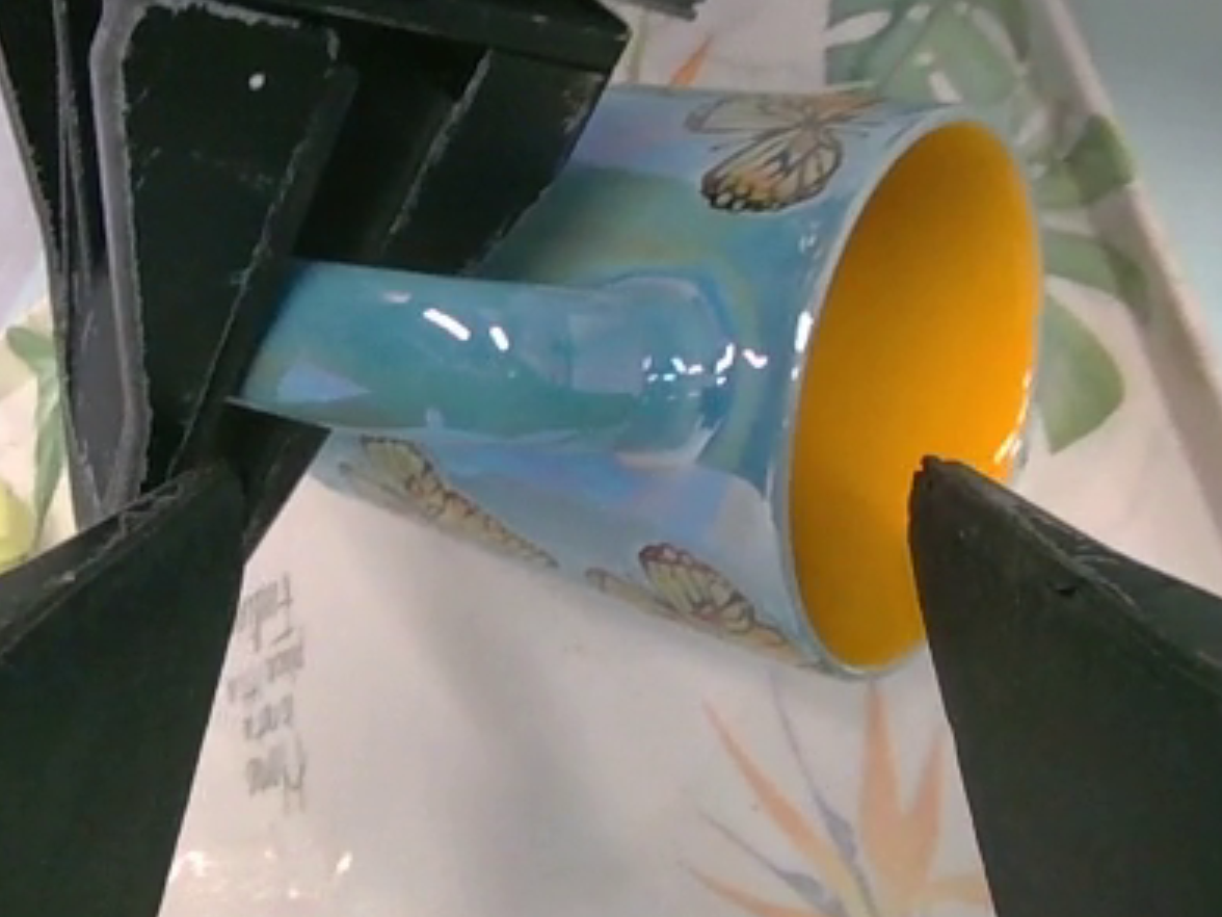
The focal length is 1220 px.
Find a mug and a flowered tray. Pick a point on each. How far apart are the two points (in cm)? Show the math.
Mug: at (768, 300), depth ≈ 13.7 cm
Flowered tray: at (525, 837), depth ≈ 25.3 cm
Difference across the image ≈ 11.2 cm
Depth difference = 25.3 - 13.7 = 11.6 cm
Total distance = sqrt(difference across the image^2 + depth difference^2) = sqrt(11.2^2 + 11.6^2) = 16.1 cm
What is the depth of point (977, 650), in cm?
12.5
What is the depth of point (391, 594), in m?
0.291
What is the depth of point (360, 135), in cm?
13.7
